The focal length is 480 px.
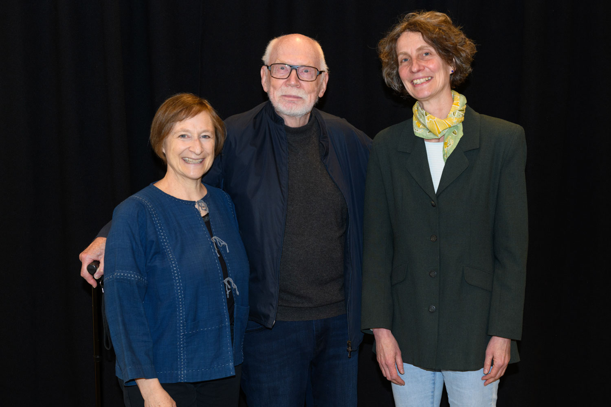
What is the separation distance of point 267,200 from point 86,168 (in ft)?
4.03

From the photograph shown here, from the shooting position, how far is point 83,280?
2609 mm

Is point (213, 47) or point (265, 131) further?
point (213, 47)

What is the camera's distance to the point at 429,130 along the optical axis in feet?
5.96

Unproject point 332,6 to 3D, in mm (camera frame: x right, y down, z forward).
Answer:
(151, -1118, 2750)

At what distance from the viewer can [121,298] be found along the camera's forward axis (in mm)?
1583

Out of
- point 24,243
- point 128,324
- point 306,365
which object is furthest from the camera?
point 24,243

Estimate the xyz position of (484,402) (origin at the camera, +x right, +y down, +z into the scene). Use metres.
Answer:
(0.64, 0.72, 1.75)

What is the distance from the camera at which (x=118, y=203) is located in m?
2.59

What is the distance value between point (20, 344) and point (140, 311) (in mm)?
1404

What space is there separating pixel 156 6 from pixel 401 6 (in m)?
1.36

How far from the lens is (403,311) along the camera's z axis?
1.83 metres

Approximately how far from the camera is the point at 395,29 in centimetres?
197

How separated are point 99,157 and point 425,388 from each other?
1978 millimetres

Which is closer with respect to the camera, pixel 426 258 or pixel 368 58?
pixel 426 258

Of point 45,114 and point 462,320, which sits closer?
point 462,320

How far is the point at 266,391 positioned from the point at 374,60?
189 centimetres

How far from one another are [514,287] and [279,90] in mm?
1217

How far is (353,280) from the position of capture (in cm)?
201

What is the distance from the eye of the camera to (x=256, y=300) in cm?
193

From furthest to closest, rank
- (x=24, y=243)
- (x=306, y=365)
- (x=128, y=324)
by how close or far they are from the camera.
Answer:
(x=24, y=243)
(x=306, y=365)
(x=128, y=324)

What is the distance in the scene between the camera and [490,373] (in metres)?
1.73

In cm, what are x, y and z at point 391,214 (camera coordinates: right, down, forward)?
(33, 4, 189)
